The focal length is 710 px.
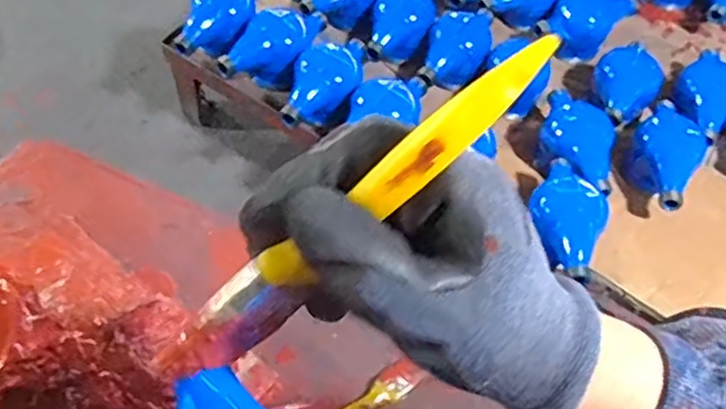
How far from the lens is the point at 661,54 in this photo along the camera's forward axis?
1.142 m

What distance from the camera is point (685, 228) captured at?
894mm

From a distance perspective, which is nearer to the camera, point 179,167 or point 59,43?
point 179,167

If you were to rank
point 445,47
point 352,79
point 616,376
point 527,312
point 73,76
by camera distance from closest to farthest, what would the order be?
point 527,312, point 616,376, point 352,79, point 445,47, point 73,76

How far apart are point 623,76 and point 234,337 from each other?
85.5 cm

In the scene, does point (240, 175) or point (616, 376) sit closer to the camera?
point (616, 376)

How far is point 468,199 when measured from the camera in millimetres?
231

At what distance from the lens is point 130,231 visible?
2.009ft

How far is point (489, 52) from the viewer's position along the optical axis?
1.002m

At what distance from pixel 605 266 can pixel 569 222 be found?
0.107 metres

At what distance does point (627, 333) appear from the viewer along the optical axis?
29.2 cm

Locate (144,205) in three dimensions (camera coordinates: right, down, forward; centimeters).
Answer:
(-19.4, 0.1, 62.7)

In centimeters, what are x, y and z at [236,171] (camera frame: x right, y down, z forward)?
(-18.7, -5.0, 105.0)

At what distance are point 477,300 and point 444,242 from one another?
23mm

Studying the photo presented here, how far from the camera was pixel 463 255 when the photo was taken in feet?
0.754

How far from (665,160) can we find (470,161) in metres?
0.751

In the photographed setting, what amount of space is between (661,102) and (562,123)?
176mm

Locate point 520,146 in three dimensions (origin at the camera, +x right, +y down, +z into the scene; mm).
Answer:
(222, -82, 1002)

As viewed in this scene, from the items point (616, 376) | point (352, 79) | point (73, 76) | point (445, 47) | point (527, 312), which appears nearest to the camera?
point (527, 312)

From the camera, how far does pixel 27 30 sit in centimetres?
119.6

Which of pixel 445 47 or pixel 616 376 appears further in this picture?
pixel 445 47

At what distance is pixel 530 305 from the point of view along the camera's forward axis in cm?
25.2

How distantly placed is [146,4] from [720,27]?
3.179 ft
